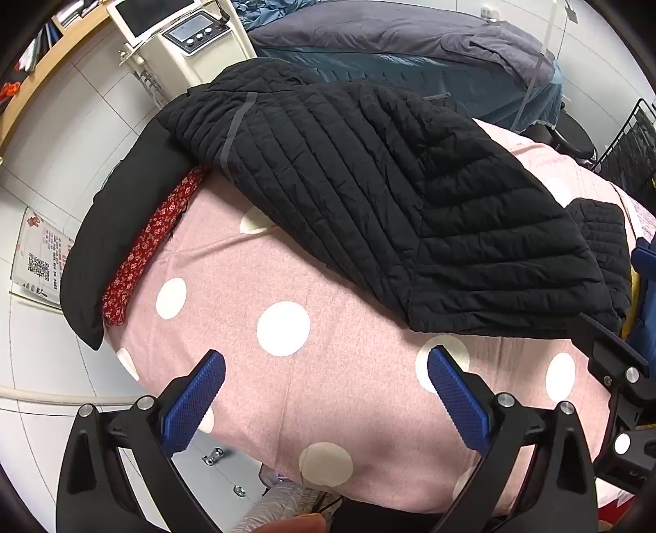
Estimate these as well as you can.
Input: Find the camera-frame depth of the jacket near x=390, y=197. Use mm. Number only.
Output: 318
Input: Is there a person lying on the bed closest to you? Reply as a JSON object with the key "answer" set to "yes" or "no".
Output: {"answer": "no"}
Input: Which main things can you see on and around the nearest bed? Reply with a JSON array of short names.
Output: ["black quilted jacket", "black pillow", "red floral cloth", "pink dotted sheet", "white machine with a screen", "sign with a QR code", "second bed"]
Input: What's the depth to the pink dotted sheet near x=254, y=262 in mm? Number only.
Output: 501
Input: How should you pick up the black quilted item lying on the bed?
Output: Pinch a fold and lift gently
